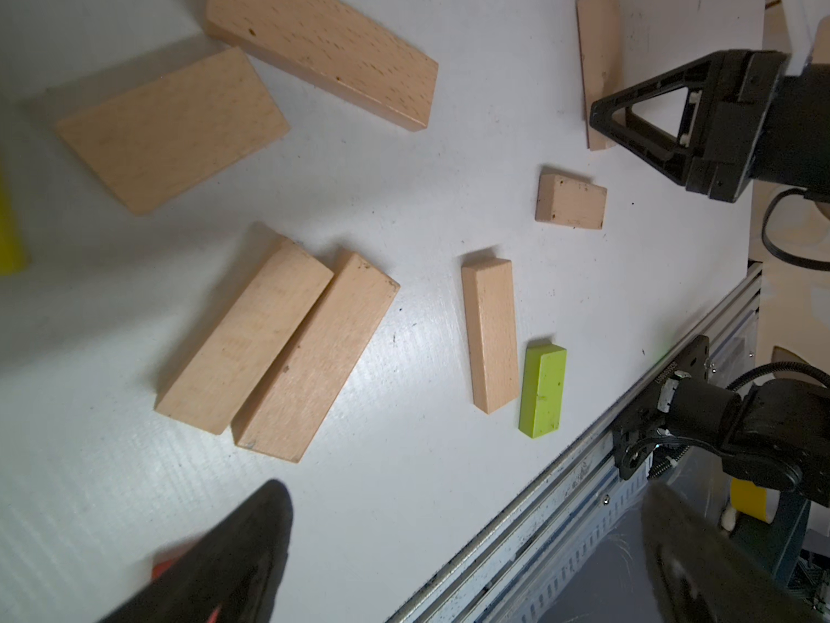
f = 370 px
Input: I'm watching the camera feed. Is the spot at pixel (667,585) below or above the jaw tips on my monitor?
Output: Below
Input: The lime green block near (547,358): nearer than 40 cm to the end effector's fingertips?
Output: Yes
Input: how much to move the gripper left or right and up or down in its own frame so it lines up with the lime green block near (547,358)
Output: 5.7 cm to the right, 6.8 cm down
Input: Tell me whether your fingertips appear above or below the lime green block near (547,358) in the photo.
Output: Below
